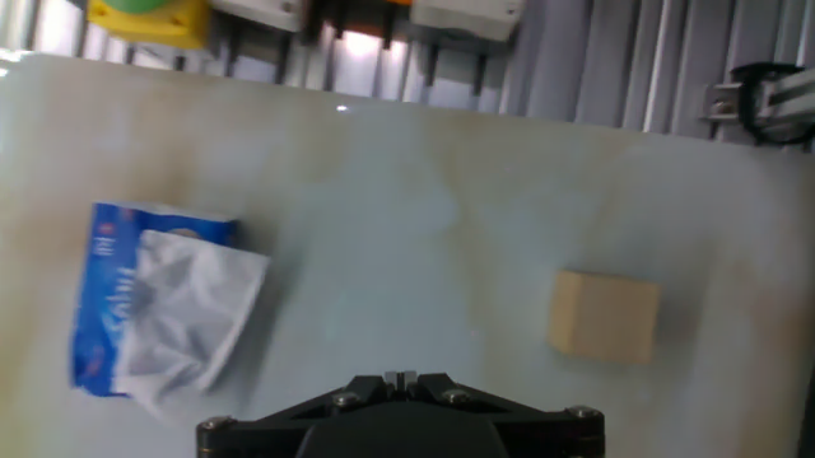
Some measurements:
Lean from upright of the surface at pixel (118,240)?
about 81 degrees
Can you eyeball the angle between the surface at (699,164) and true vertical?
about 90 degrees
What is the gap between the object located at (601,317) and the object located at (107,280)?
about 9.8 in
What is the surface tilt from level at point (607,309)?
about 2 degrees
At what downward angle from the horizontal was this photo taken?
about 88 degrees
